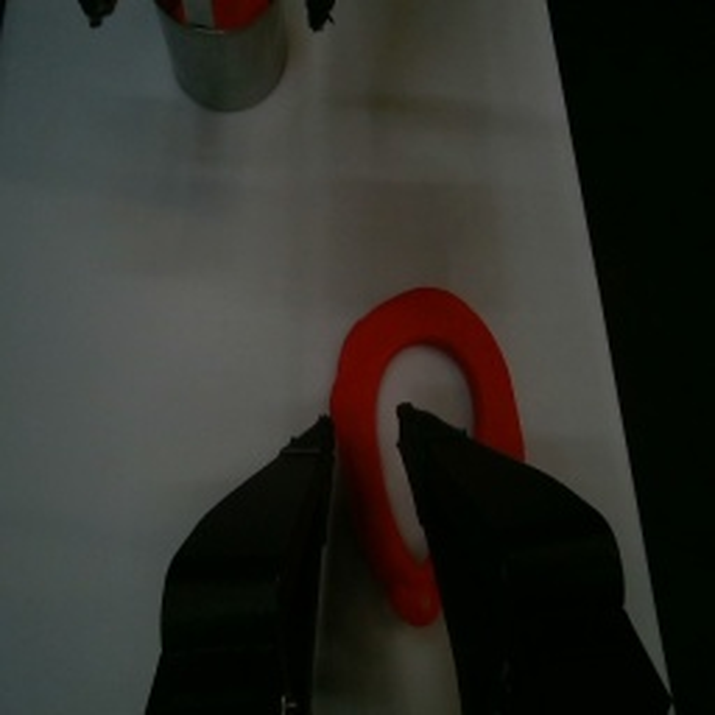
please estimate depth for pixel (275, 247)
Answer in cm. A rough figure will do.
17 centimeters.

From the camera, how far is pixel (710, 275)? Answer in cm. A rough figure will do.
19 centimeters.

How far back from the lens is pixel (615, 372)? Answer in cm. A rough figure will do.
17 centimeters.

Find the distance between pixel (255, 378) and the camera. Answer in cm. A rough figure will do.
16 centimeters.

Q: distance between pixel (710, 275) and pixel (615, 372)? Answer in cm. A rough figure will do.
6 centimeters.

